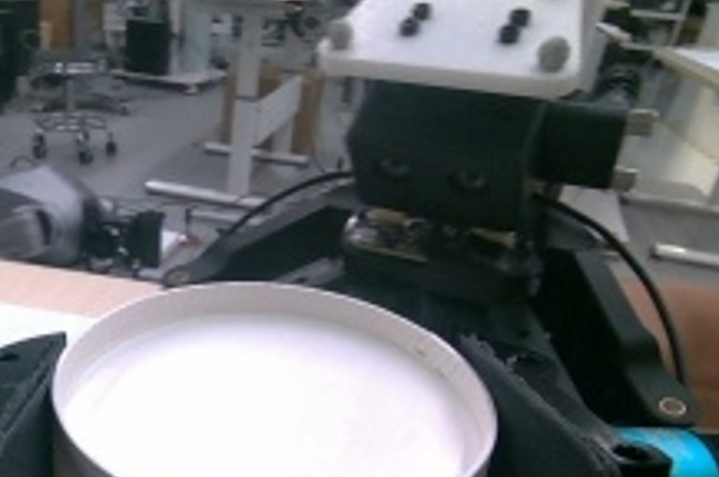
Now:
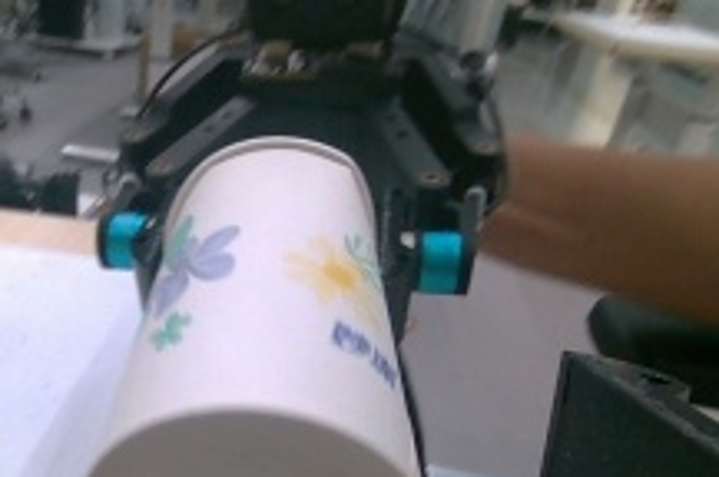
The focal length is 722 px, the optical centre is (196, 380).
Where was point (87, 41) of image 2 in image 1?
[172, 76]
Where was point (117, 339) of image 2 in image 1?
hidden
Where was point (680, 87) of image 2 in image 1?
out of view
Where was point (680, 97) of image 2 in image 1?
out of view
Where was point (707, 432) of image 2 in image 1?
on the gripper
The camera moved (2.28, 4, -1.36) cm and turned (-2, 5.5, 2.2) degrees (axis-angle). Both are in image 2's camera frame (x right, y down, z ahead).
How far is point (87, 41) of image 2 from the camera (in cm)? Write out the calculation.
In image 1: (172, 76)
Lens distortion: small
Without the rotation = (172, 76) rotated by (2, -5.5, -2.2) degrees = (89, 46)
Disparity in y = 46 − 41 = 5 px, too small to triangulate
Depth by eye ≈ 457.6 cm
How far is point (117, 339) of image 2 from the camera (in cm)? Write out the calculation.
In image 1: hidden, so can't triangulate
Depth by eye ≈ 43.2 cm
